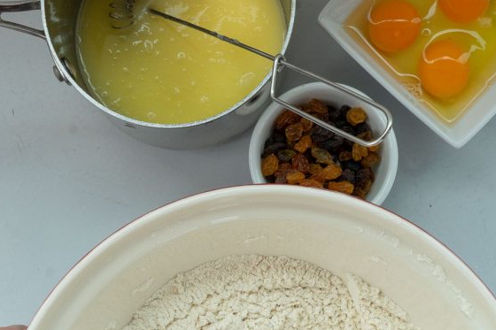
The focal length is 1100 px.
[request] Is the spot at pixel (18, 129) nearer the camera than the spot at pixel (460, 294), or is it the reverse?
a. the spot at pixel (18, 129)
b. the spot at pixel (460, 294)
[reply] b.
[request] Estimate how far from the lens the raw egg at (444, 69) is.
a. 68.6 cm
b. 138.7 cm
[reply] a.
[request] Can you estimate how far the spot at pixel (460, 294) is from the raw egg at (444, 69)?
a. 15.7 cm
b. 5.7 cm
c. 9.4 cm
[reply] a.
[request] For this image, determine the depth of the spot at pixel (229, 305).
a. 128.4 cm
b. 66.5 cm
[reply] b.
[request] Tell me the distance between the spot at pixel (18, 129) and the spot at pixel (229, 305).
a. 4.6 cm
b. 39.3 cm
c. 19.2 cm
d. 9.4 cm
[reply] c.
